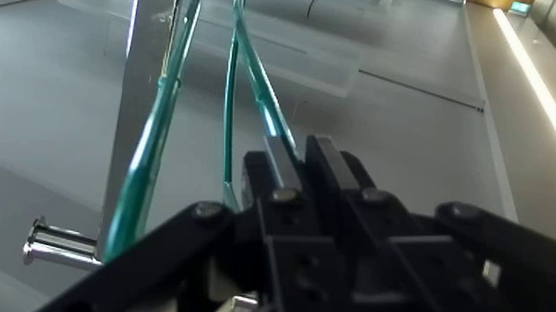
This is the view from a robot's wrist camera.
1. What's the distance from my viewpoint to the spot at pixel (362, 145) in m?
3.81
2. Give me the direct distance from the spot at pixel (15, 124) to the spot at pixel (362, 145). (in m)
2.27
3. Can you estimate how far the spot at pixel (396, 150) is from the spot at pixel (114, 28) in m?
2.69
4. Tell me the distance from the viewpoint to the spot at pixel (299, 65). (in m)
3.69
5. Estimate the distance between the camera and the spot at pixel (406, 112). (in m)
4.62
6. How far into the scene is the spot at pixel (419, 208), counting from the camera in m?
3.24
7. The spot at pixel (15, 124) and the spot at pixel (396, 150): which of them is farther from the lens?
spot at pixel (396, 150)
